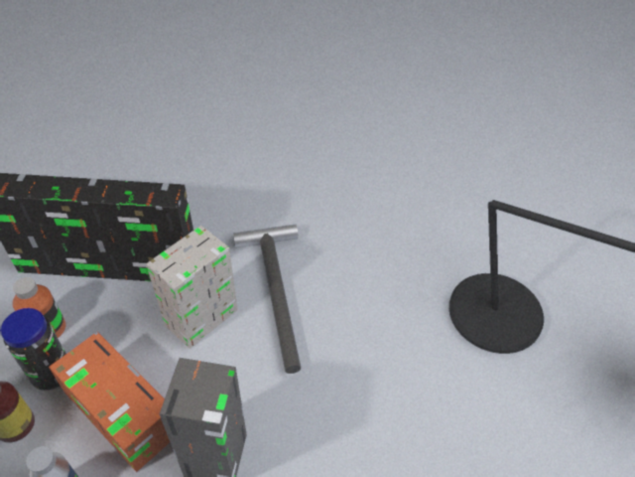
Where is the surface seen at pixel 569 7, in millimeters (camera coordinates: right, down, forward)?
(653, -599, 1651)

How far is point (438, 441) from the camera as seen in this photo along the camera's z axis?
88.8 centimetres

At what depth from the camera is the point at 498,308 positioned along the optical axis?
1.011 meters

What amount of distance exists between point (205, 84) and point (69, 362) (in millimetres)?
746

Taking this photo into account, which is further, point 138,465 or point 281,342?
point 281,342

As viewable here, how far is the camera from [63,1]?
1.624 m

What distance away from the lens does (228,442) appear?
76.2 cm

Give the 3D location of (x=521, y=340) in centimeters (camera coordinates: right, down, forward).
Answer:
(31.3, 15.6, 97.6)

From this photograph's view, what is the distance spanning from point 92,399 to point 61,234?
0.916ft

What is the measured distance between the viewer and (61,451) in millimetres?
869

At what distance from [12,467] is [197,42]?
3.369ft

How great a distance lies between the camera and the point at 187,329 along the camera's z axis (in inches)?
36.90

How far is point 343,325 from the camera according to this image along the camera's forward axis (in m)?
1.009

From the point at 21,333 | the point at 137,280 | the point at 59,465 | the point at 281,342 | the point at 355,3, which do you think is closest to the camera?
the point at 59,465

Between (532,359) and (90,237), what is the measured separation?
2.309 ft

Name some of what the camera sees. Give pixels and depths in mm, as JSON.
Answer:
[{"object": "hammer", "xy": [276, 285], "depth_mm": 1025}, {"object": "bottle", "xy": [49, 464], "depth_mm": 746}, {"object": "box", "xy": [204, 418], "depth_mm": 698}]

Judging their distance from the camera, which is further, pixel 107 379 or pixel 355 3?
pixel 355 3

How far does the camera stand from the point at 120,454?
864mm
